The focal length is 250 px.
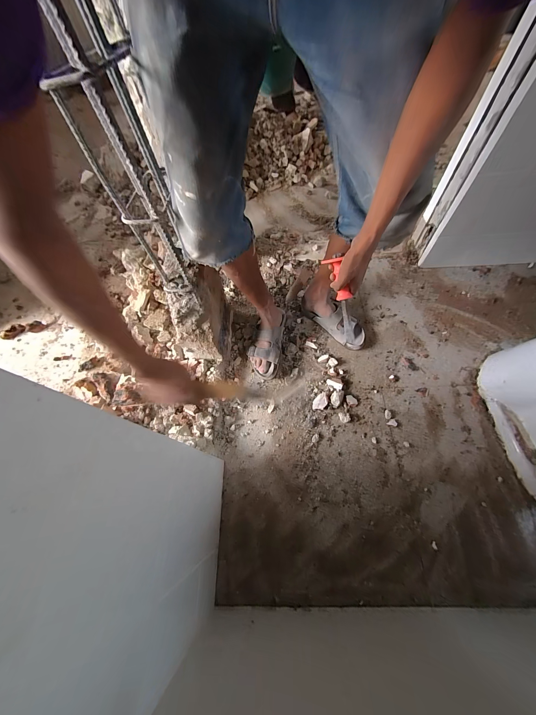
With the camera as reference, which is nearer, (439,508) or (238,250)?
(238,250)

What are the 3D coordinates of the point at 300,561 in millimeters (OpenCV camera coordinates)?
(78, 496, 600)

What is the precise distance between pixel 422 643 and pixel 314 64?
1.23m

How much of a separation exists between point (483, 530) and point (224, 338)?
854 millimetres

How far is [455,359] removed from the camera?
32.34 inches

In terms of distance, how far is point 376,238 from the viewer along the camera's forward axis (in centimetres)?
44.1

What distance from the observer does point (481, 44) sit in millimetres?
289

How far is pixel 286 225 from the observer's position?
113.8 centimetres

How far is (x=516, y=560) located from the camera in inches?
22.61

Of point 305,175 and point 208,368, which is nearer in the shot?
point 208,368

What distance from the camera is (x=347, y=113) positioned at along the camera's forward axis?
0.38m

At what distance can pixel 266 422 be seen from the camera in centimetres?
75.7

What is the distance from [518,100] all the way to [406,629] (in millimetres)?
1348

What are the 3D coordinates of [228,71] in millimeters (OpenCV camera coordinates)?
(-59, -421, 362)

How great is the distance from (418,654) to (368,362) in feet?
2.52

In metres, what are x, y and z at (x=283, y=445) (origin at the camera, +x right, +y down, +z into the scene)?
(0.045, 0.258, 0.724)

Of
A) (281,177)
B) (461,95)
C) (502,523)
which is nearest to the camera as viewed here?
(461,95)

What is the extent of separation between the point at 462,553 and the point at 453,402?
0.38 metres

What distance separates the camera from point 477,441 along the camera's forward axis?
0.69 m

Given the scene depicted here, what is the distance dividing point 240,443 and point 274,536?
0.809ft

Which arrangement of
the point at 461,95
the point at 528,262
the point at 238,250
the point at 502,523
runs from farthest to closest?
the point at 528,262 → the point at 502,523 → the point at 238,250 → the point at 461,95

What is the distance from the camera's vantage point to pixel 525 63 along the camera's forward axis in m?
0.54

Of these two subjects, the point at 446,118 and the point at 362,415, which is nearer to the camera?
the point at 446,118
